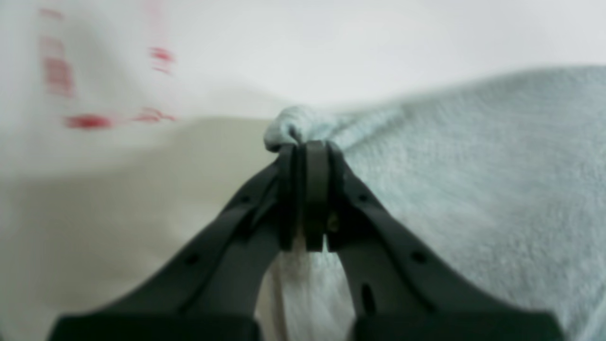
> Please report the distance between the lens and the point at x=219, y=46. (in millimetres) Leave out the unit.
164
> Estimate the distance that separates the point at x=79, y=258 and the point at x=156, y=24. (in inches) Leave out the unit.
6.5
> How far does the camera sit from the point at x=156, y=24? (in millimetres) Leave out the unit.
167
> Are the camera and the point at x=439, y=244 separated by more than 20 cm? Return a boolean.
false
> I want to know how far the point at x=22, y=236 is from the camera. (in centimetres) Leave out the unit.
17.4
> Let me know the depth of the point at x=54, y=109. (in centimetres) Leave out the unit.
17.3
